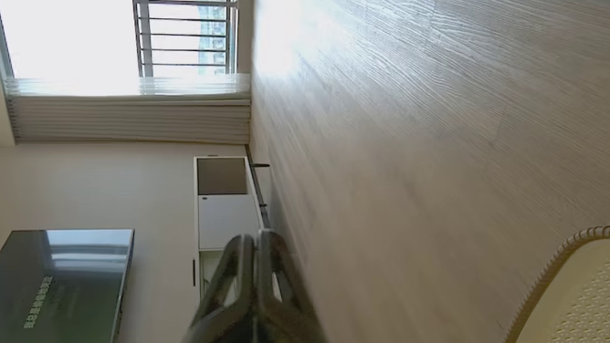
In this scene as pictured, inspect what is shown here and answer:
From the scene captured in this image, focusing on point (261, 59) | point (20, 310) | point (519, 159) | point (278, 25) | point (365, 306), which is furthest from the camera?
point (261, 59)

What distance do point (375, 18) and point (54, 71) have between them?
3.06 metres

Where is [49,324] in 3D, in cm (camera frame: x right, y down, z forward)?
(-116.0, 70.1, 193.8)

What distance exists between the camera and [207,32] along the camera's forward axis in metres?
3.57

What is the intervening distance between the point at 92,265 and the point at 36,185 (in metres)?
1.13

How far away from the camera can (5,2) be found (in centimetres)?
305.5

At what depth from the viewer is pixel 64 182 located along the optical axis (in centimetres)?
304.1

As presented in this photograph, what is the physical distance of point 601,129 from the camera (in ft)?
1.91

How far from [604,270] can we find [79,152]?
11.898 ft

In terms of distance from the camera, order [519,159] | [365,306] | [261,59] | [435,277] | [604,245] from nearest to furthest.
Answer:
1. [604,245]
2. [519,159]
3. [435,277]
4. [365,306]
5. [261,59]

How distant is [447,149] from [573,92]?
0.31 m

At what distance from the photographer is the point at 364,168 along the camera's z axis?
4.388ft

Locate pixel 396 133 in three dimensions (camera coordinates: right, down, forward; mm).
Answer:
(217, -90, 1123)

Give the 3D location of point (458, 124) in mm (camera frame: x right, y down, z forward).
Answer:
(281, -86, 873)

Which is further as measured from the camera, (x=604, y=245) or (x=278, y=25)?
(x=278, y=25)

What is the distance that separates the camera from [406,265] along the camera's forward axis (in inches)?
43.09

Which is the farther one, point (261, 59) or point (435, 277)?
point (261, 59)

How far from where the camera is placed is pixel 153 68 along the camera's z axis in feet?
11.71

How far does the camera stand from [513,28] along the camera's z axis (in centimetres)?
72.4

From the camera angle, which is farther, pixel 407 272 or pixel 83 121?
pixel 83 121

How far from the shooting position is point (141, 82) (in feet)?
11.56

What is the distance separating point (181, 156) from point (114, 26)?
1.12 meters

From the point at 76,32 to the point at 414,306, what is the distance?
10.769 ft
